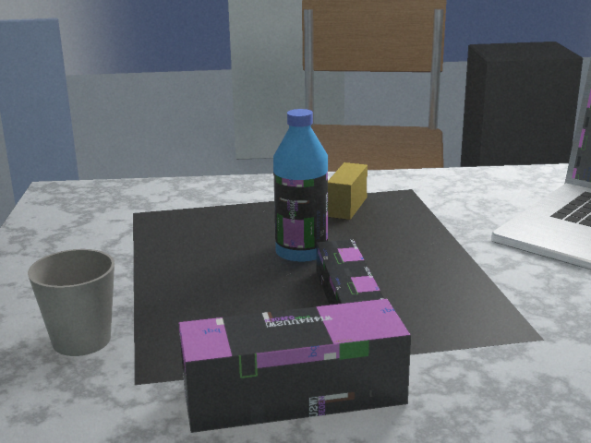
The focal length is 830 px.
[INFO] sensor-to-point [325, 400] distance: 0.73 metres.
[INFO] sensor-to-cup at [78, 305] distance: 0.80 metres.
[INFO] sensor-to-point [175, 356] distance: 0.82 metres.
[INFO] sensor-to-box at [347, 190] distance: 1.12 metres.
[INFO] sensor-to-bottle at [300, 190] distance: 0.98 metres.
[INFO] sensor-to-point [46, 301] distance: 0.80 metres.
